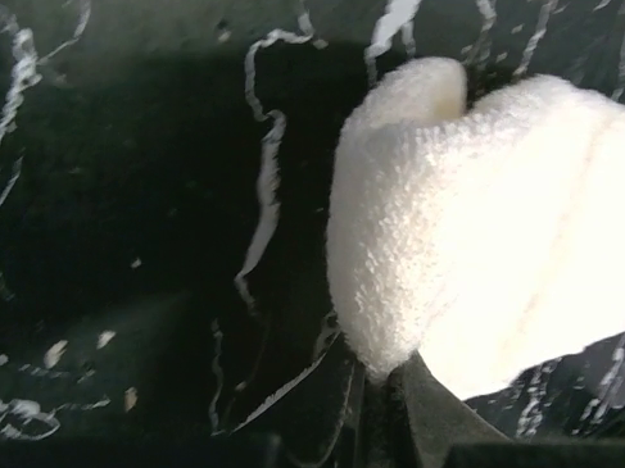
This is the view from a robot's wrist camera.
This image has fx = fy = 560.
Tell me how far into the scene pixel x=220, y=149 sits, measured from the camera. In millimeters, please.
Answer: It's about 145mm away.
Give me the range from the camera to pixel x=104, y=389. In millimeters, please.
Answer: 157mm.
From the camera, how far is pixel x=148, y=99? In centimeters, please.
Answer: The camera is 12.9cm from pixel x=148, y=99.
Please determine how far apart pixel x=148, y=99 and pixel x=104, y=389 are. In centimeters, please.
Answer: 8.0cm or so.
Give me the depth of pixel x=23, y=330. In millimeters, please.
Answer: Roughly 136mm from the viewpoint.
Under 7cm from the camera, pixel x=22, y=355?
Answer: No.
